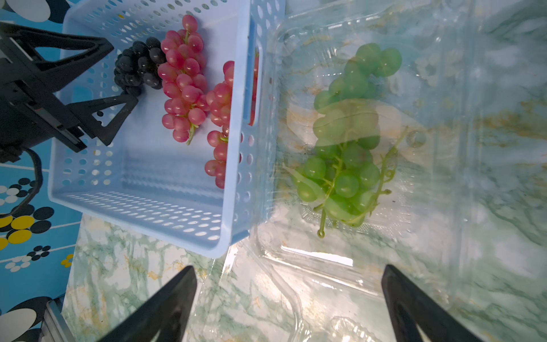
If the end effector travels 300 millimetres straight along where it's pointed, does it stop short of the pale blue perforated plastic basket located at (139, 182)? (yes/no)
No.
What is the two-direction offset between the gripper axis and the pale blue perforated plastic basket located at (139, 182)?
Left: 234 millimetres and down: 68 millimetres.
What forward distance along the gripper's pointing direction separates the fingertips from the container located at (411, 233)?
About 53 millimetres.
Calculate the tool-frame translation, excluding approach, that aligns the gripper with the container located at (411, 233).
Right: 100 millimetres and down: 24 millimetres.
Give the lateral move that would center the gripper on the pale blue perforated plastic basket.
Left: 234 millimetres.
